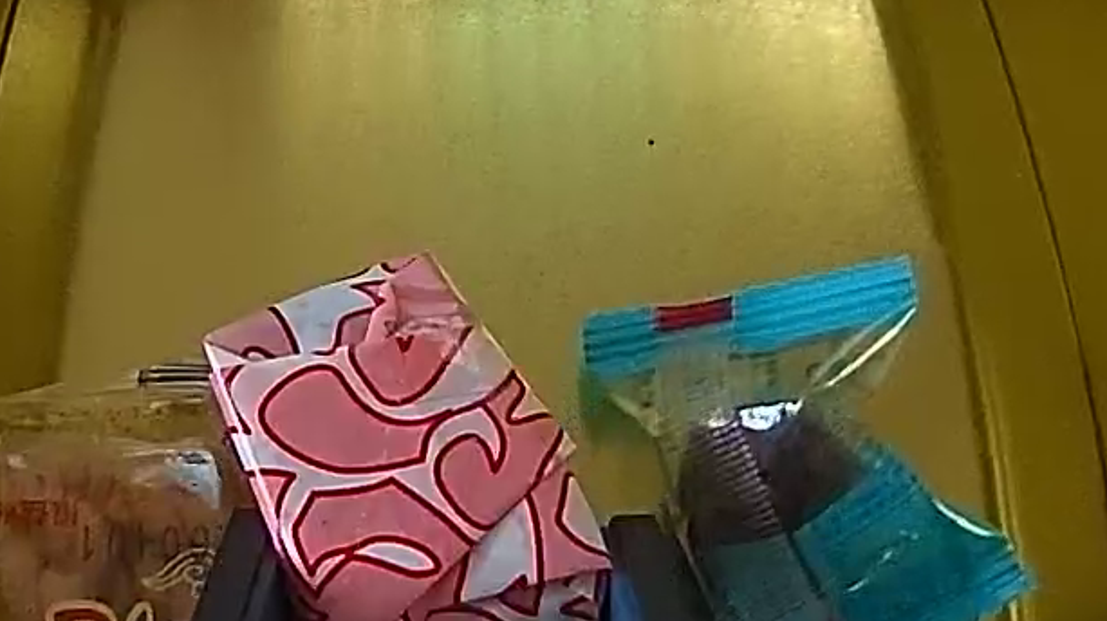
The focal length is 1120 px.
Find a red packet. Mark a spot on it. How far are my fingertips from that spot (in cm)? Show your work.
Where the fingertips would meet: at (444, 553), depth ≈ 13.1 cm
Red packet: at (409, 473), depth ≈ 11.4 cm
Forward = object depth - fingertip depth = 11.4 - 13.1 = -1.7 cm
Right of the fingertips ≈ -0.4 cm
Down from the fingertips ≈ -1.3 cm
Distance = sqrt(forward^2 + right^2 + down^2) = sqrt((-1.7)^2 + (-0.4)^2 + (-1.3)^2) = 2.2 cm
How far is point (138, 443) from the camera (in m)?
0.14
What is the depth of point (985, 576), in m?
0.12
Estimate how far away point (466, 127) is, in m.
0.18
